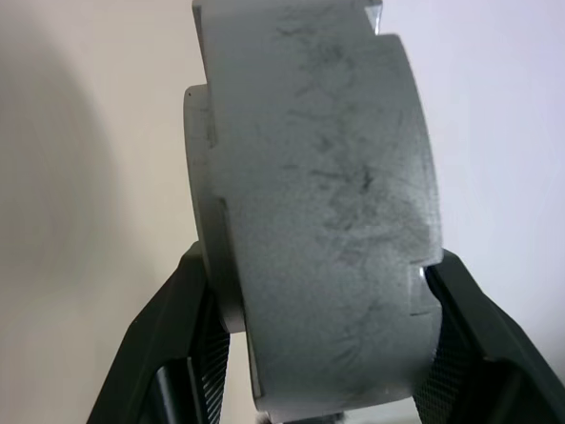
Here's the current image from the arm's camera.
From the lens, pixel (421,397) is about 7.2 centimeters away.
In camera coordinates, pixel (454,403) has a depth of 6.2 centimeters.
The real-world distance between pixel (421,397) and pixel (260,78) is approximately 6.6 centimeters.
Pixel (260,78) lies at roughly 6.1 centimeters from the camera.
Along the camera's viewing axis, pixel (316,289) is 5.6 centimeters out.
By my estimate, pixel (237,127) is 5.9 centimeters from the camera.
Measured from the camera, pixel (353,155) is 5.9 centimeters away.
From where the picture was taken, pixel (218,76) is about 6.2 centimeters away.
